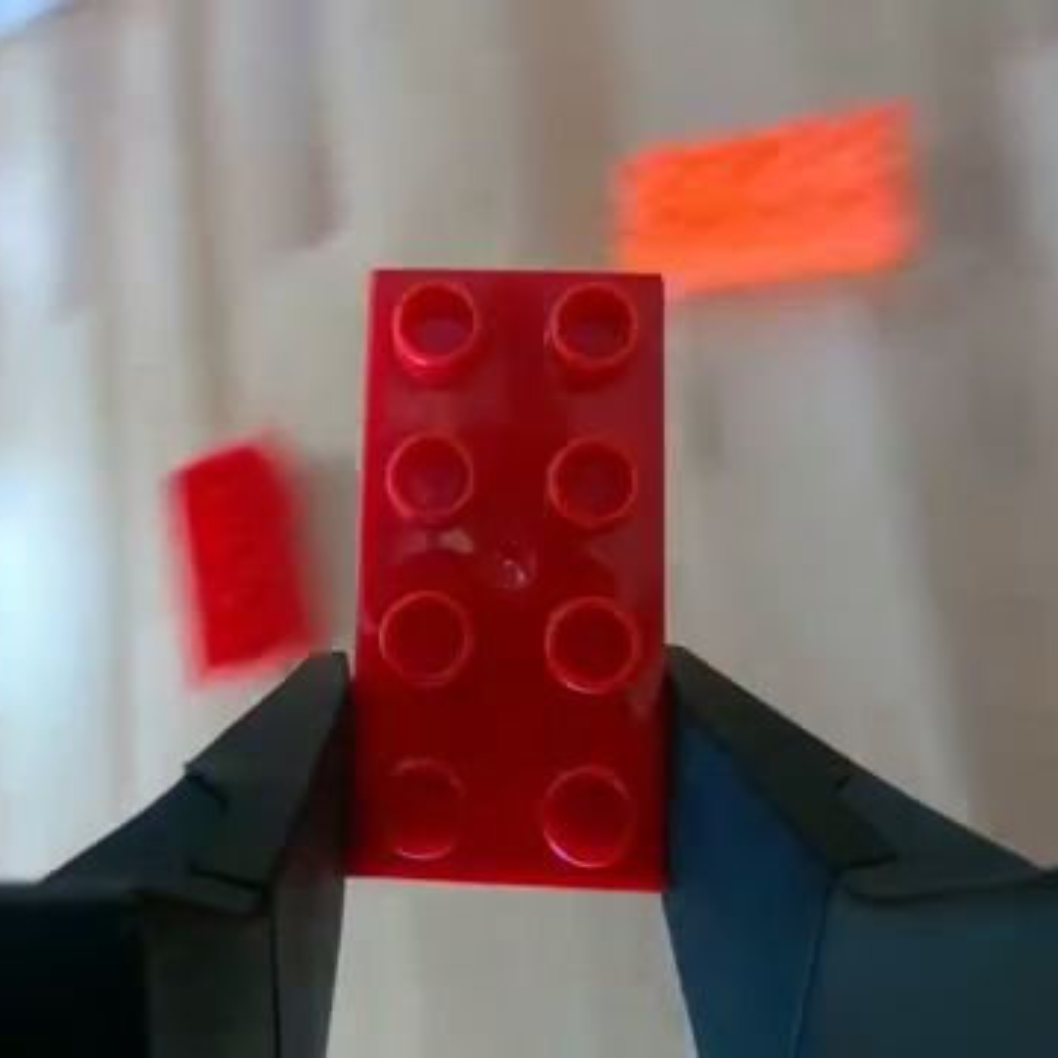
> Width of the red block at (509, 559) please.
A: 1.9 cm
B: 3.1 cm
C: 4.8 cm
B
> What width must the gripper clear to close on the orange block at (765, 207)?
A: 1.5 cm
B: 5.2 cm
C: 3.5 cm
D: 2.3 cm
C
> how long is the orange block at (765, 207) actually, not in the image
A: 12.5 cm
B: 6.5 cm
B
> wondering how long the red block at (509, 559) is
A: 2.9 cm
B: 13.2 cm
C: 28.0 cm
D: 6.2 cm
D
